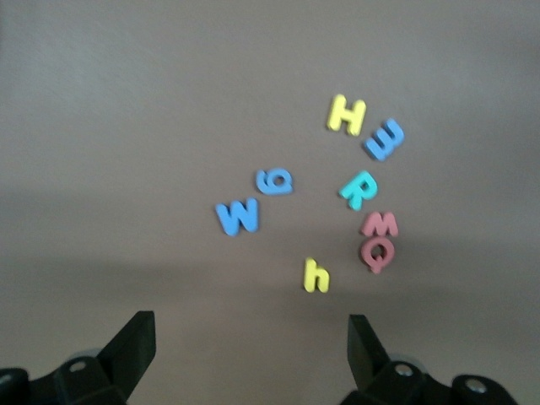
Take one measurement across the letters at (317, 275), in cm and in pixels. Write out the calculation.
True span: about 2.7 cm
Endpoints: (303, 275), (329, 275)
Span in the image = 329 - 303 = 26 px
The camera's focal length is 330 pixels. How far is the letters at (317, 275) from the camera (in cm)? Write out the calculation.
Distance from the camera = focal length * true span / span in the image = 330 * 2.7 / 26 = 34.3 cm
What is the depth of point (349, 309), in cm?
35.0
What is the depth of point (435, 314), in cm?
36.4
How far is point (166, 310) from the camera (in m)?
0.325
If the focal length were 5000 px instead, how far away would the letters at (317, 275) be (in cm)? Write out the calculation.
Distance from the camera = focal length * true span / span in the image = 5000 * 2.7 / 26 = 519.2 cm
